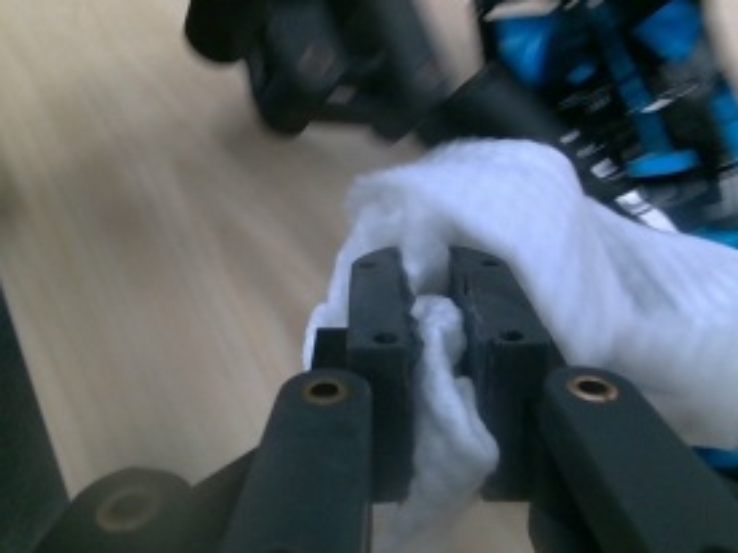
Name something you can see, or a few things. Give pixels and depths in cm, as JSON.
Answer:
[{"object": "white wipe", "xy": [610, 304], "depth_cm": 8.6}]

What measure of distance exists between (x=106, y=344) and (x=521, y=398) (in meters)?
0.143

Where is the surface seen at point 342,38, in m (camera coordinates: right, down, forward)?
(-0.005, -0.045, 0.110)

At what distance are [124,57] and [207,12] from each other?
10.4 cm

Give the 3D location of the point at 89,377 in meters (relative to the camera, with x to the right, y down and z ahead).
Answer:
(-0.080, 0.029, 0.169)

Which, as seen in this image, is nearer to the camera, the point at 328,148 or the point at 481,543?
the point at 481,543

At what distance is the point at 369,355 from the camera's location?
67 mm

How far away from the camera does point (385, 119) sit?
109 mm

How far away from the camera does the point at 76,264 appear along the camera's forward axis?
195 millimetres

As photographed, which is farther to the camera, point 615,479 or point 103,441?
point 103,441

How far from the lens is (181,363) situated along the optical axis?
16.4 centimetres

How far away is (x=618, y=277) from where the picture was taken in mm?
88

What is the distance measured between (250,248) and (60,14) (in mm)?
219

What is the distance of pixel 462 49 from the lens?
8.49 inches

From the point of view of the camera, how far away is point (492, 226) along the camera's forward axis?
0.260ft

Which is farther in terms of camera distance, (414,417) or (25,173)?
(25,173)

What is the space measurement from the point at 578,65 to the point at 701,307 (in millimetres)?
93

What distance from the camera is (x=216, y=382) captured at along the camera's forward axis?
15.8 cm
